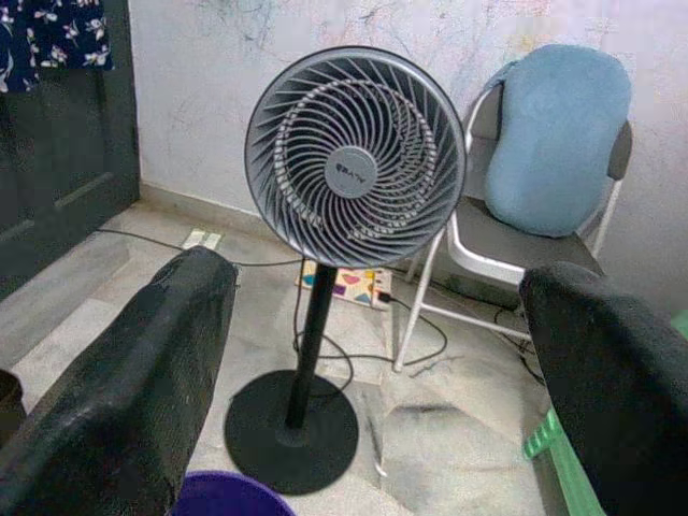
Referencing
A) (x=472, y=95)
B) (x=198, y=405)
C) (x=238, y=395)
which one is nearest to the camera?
(x=198, y=405)

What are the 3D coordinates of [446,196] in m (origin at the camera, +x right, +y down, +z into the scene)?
(0.122, -0.069, 0.518)

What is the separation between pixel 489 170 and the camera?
1.089 metres

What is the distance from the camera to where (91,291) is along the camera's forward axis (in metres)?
1.117

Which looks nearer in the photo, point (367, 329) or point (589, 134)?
point (589, 134)

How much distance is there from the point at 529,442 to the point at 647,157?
2.605 ft

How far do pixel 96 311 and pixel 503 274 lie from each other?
965mm

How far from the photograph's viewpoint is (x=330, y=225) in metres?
0.559

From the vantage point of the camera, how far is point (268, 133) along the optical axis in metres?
0.513

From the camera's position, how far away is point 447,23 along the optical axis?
107.7 cm

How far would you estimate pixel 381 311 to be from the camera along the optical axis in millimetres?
1284

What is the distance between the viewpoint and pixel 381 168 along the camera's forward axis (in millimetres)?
514

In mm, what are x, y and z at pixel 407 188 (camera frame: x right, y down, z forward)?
(77, -79, 526)

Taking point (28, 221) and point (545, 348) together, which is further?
point (28, 221)

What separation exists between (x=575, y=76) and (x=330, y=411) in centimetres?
94.7

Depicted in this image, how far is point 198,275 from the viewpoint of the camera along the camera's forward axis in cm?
8.2

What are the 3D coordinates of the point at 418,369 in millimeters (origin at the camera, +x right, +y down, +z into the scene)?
(196, 297, 1140)

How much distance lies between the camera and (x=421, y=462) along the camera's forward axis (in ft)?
3.094

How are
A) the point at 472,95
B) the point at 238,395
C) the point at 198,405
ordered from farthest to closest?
the point at 472,95 > the point at 238,395 > the point at 198,405

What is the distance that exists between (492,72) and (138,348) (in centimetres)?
122.5

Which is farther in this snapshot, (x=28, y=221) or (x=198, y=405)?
(x=28, y=221)

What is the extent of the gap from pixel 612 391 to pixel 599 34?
1242mm

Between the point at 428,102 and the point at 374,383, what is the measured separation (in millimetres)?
765
